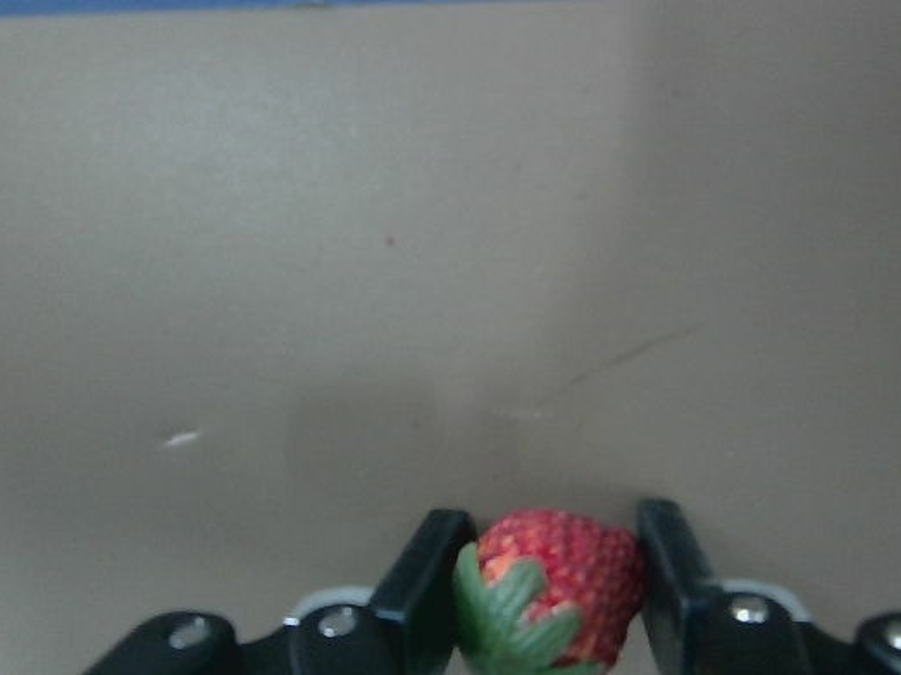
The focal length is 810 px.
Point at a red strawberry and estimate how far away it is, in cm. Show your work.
Location: (550, 582)
Edges: (456, 589), (626, 627)
Size in pixels = √((626 − 456)² + (627 − 589)²) = 174 px
Physical size ≈ 2.9 cm
Depth = focal length × physical size / size in pixels = 810 × 2.9 / 174 = 13.5 cm
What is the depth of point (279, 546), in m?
0.148
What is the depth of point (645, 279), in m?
0.133
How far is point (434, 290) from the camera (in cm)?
13.1
